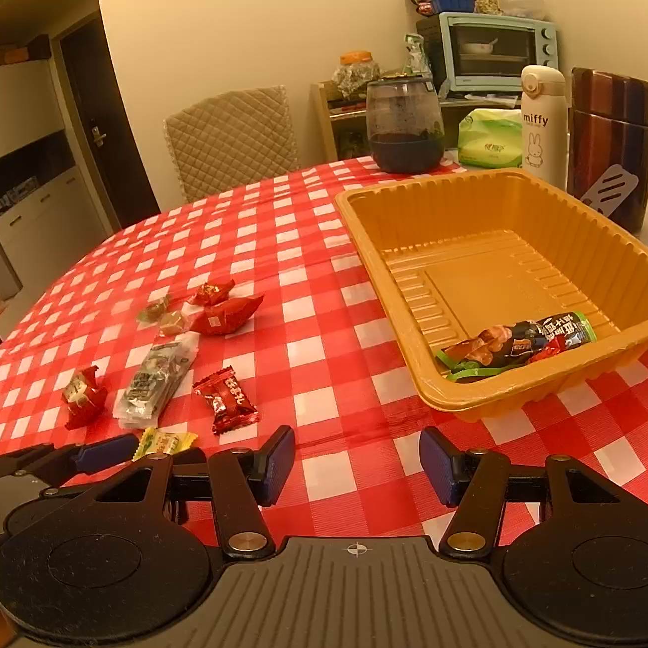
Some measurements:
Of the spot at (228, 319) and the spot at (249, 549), the spot at (228, 319) is lower.
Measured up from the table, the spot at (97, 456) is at 3.6 centimetres.
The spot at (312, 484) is 0.0 centimetres above the table.
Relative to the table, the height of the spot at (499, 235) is 0.0 centimetres.
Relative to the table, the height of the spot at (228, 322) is 1.7 centimetres.
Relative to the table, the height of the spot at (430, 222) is 2.1 centimetres.
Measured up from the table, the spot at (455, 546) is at 12.3 centimetres.
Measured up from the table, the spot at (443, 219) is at 2.2 centimetres.
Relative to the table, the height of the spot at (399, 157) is 3.2 centimetres.
